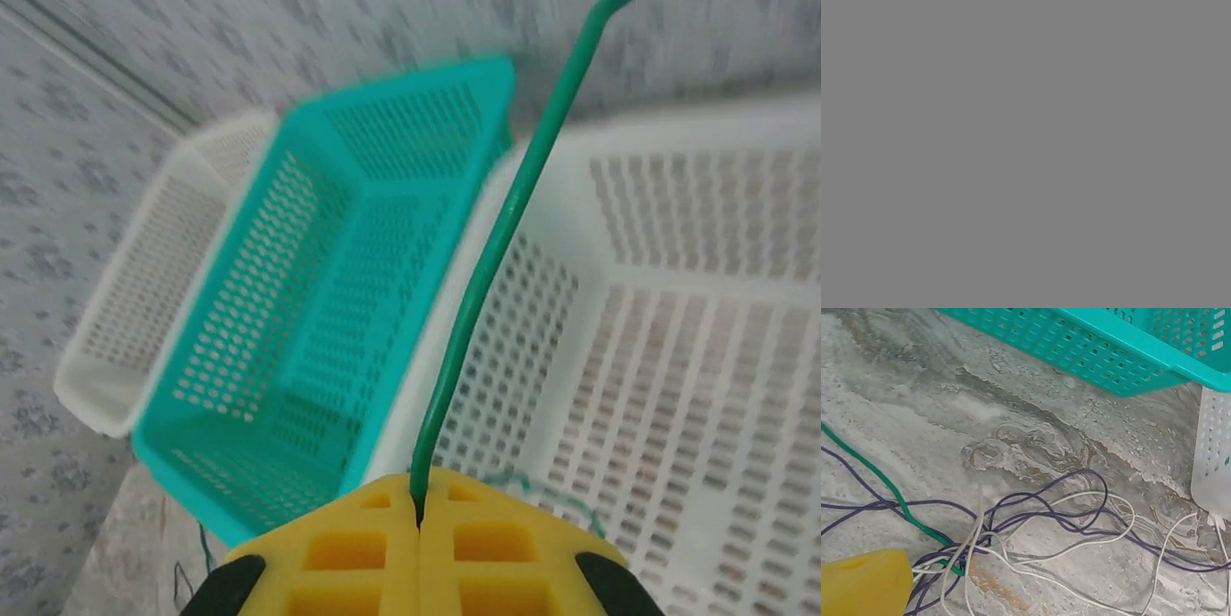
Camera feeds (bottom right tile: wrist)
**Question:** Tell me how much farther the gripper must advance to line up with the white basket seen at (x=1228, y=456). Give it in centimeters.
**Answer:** About 14.2 cm.

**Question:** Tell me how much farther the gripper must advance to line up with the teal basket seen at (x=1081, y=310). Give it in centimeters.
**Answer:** About 12.0 cm.

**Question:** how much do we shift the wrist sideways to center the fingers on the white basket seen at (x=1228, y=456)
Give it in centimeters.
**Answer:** 10.3 cm right.

